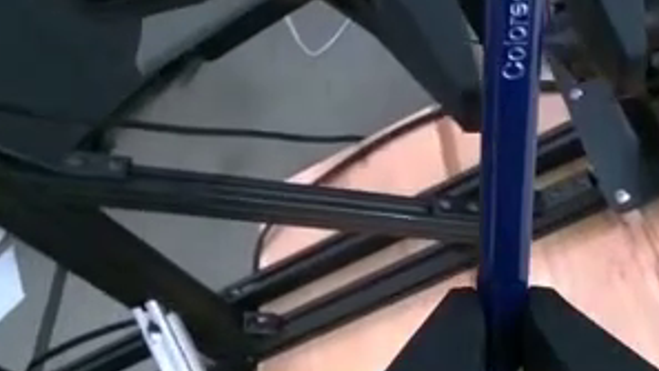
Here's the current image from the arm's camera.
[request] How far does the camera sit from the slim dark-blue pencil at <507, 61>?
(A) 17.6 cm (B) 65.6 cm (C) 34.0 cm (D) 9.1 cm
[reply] D
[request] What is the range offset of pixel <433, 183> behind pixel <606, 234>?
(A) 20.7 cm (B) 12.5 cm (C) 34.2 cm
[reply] B
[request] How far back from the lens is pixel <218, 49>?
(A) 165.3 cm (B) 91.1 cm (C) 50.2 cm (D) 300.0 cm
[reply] B
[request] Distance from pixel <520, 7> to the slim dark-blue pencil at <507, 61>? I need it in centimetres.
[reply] 0.7 cm
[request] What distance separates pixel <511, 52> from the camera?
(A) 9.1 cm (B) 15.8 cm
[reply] A
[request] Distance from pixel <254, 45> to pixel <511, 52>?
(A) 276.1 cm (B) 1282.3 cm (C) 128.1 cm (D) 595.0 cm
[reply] A
